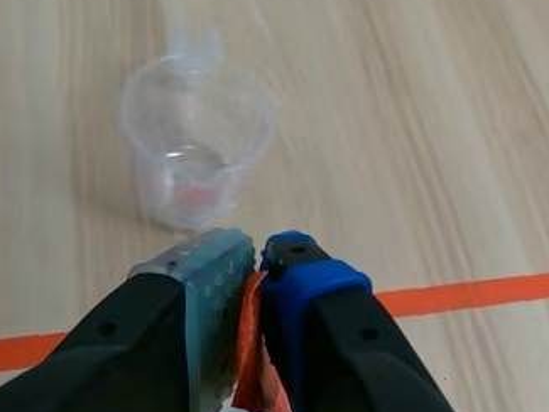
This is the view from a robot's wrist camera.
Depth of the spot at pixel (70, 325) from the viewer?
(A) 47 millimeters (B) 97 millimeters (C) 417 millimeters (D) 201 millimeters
(C) 417 millimeters
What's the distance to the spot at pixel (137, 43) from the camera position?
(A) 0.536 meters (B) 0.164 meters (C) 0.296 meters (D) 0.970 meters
(A) 0.536 meters
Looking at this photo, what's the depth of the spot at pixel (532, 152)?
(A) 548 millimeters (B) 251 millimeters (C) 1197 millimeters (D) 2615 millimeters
(A) 548 millimeters
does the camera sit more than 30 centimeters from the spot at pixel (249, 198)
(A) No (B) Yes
(B) Yes
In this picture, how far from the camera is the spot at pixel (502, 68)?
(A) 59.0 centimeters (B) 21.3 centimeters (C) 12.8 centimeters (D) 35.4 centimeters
(A) 59.0 centimeters
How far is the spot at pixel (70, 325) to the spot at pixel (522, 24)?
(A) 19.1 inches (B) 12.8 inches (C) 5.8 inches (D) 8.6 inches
(A) 19.1 inches
